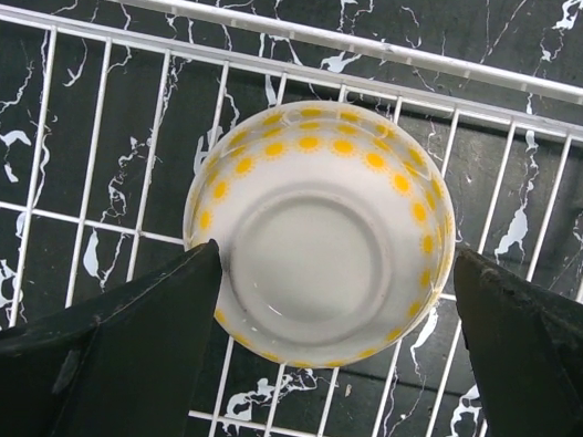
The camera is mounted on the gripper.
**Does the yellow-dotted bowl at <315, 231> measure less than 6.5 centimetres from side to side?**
no

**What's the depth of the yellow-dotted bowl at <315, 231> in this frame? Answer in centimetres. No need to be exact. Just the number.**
14

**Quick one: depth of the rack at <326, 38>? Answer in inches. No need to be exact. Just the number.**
5

